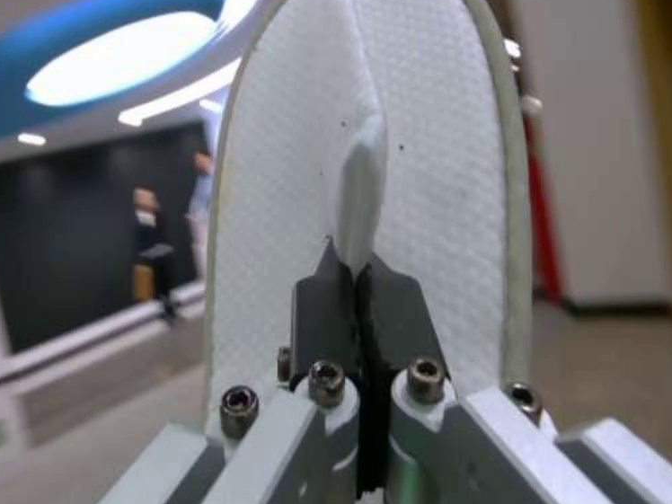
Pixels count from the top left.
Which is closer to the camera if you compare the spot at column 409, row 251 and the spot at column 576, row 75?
The spot at column 409, row 251.
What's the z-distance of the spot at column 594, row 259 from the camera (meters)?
1.55 meters.
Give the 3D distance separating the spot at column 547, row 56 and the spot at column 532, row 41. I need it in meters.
0.07 meters.
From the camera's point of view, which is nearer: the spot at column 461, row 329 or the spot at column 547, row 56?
The spot at column 461, row 329.
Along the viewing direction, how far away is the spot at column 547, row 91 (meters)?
1.57 meters.
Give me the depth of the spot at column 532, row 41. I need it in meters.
1.59 meters.
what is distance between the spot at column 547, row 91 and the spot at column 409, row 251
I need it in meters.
1.66 meters.
